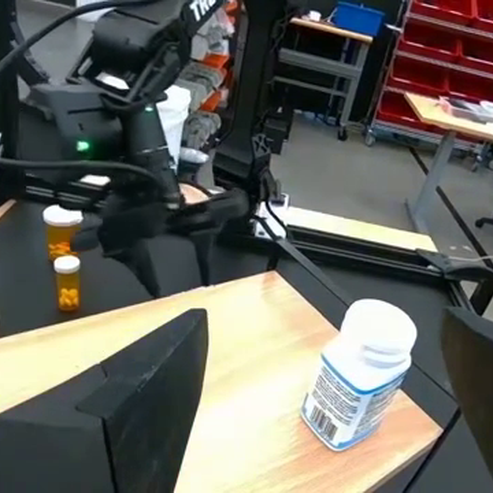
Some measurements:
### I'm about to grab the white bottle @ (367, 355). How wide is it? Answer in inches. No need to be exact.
2in.

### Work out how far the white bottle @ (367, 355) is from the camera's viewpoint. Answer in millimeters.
233mm.

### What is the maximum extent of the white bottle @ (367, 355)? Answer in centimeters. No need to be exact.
9cm.

